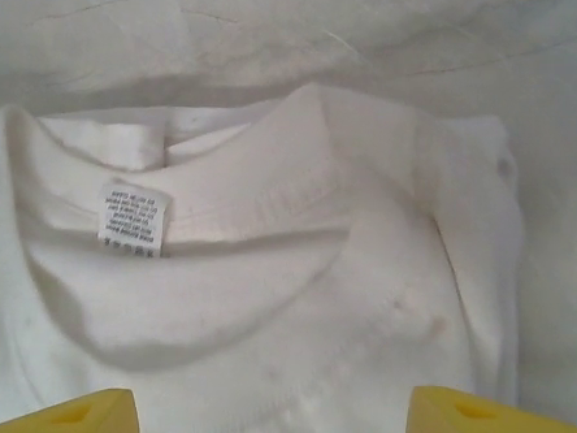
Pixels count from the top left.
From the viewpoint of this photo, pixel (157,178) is seventeen centimetres away.
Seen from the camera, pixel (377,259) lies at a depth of fifteen centimetres.
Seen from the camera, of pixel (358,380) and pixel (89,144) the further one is pixel (89,144).
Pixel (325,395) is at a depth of fourteen centimetres.
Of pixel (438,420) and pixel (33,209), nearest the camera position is pixel (438,420).
